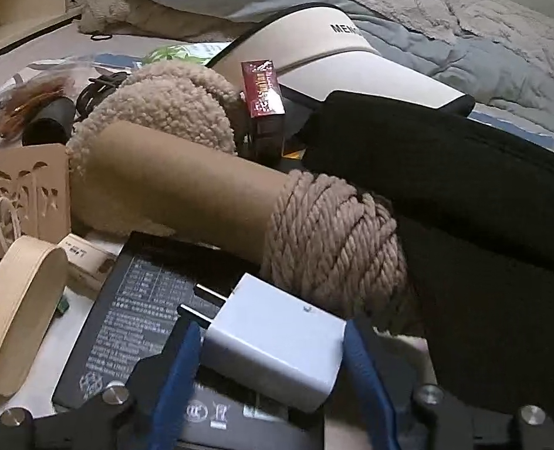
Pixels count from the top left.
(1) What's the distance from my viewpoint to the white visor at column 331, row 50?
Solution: 26.0 centimetres
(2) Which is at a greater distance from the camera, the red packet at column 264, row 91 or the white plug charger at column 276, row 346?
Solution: the red packet
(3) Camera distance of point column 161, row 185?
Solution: 14.9 centimetres
